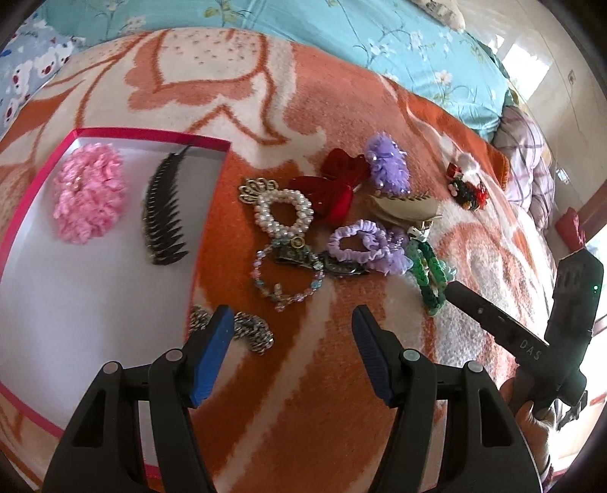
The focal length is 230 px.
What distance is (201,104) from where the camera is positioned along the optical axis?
0.26 meters

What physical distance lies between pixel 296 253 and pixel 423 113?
50.2cm

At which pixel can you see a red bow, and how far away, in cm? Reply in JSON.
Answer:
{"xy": [334, 188], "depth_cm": 23.9}

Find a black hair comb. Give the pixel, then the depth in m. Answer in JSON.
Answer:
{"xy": [165, 212], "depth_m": 0.162}

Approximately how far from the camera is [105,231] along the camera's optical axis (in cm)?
15.5

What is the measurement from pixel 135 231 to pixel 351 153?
0.28m

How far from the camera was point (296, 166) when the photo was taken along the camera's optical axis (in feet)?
0.91

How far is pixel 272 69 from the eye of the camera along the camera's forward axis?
324mm

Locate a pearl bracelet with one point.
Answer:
(283, 211)

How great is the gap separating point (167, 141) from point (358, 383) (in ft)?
0.94

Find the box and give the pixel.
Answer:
[23, 212]

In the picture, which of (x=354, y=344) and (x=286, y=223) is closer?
(x=354, y=344)

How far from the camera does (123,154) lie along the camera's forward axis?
0.626ft

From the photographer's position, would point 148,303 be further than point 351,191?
No

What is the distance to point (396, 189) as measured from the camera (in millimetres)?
247

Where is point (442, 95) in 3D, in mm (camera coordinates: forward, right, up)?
(438, 411, 418)

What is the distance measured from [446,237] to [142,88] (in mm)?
486

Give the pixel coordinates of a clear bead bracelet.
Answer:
(285,279)

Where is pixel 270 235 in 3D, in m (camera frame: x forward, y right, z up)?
(0.221, -0.021, 0.012)

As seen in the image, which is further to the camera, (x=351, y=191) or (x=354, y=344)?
(x=351, y=191)

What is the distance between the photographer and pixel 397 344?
0.08 meters

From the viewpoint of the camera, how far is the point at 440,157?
1.177ft

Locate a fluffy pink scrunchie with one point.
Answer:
[89,193]
